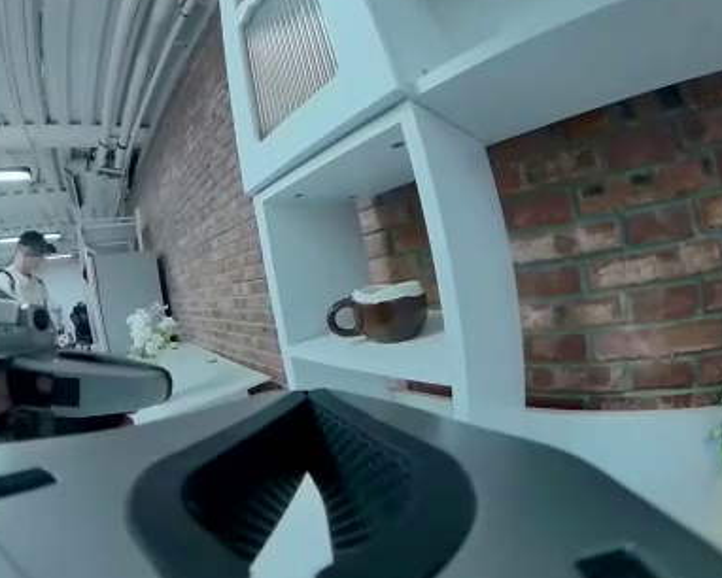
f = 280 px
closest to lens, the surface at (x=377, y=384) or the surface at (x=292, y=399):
surface at (x=292, y=399)
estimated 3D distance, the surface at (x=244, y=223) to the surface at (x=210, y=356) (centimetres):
84.7
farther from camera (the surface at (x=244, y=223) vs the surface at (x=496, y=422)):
surface at (x=244, y=223)
